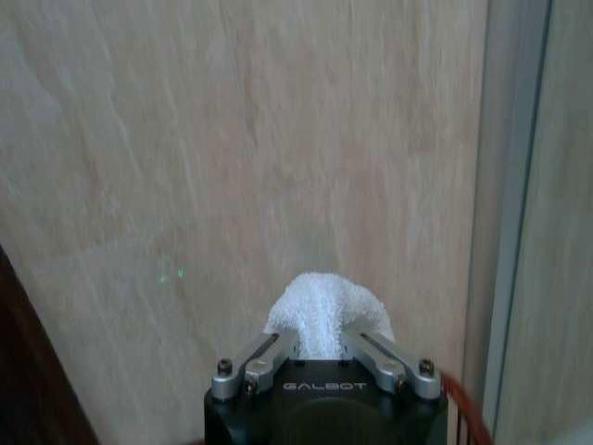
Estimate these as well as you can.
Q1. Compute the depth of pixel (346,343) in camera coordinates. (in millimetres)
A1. 163 millimetres or so.

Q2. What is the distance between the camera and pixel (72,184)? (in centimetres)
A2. Estimated at 24.9 centimetres.

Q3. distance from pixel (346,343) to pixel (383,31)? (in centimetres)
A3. Around 20.5 centimetres, point to point.

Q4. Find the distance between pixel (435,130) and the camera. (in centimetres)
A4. 29.5 centimetres or so.

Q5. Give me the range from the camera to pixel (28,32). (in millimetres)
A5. Looks like 217 millimetres.

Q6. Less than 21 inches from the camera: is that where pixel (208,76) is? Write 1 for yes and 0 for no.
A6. 1

